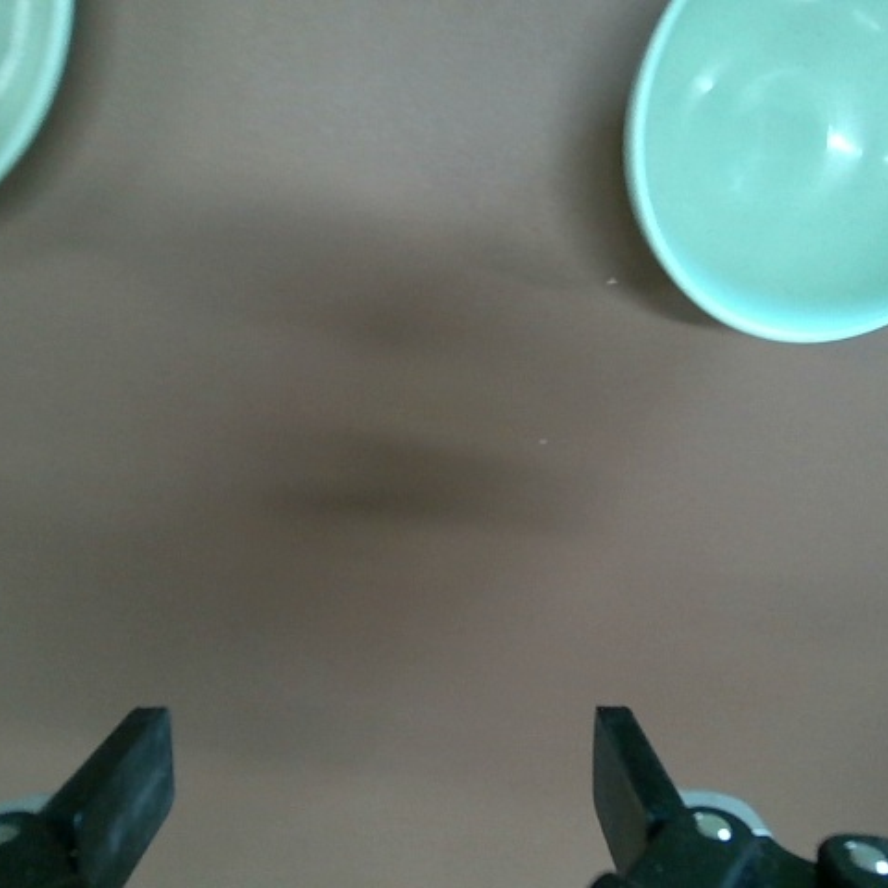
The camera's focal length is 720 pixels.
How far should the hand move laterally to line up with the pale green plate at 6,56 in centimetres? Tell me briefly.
Around 13 centimeters left.
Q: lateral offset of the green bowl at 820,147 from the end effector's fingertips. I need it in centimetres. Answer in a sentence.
I'd say 15 centimeters right.
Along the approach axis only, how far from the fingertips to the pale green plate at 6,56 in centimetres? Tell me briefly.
Approximately 9 centimeters.
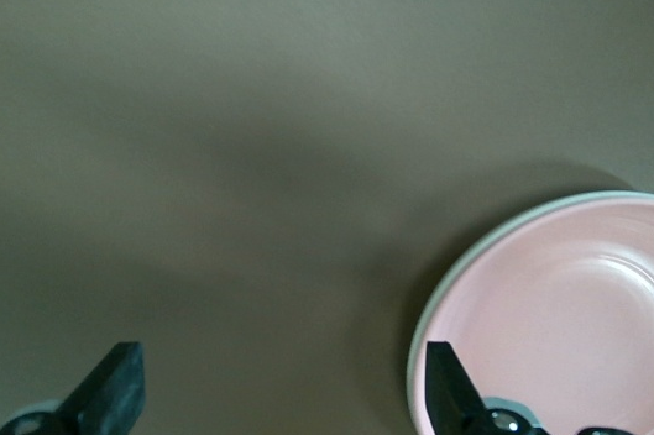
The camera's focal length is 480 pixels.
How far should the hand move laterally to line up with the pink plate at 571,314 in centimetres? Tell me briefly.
Around 16 centimeters right.
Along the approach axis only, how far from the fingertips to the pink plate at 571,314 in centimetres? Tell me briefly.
Approximately 10 centimeters.
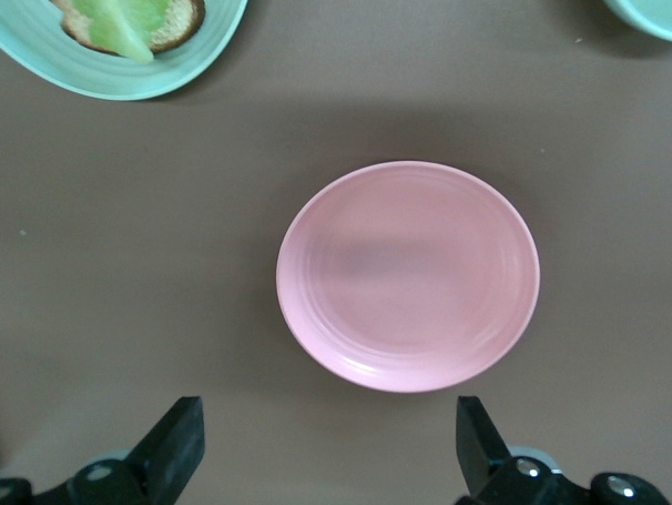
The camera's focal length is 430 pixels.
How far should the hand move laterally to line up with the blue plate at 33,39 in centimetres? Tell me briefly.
Around 21 centimeters left.
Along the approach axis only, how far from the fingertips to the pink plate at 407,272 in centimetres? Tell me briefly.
Approximately 19 centimeters.
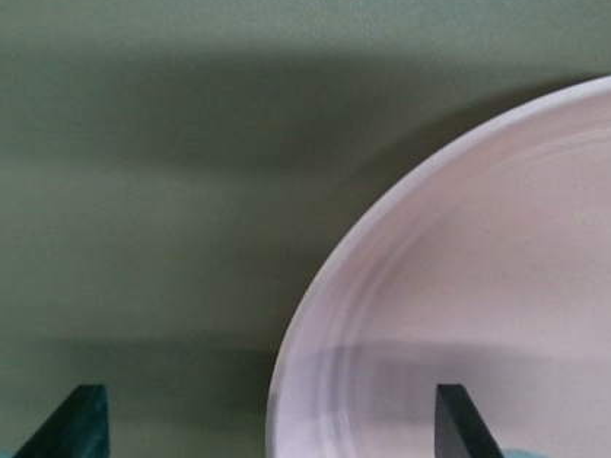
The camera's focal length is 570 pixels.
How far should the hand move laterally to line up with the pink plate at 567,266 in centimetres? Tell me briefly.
Around 8 centimeters right.
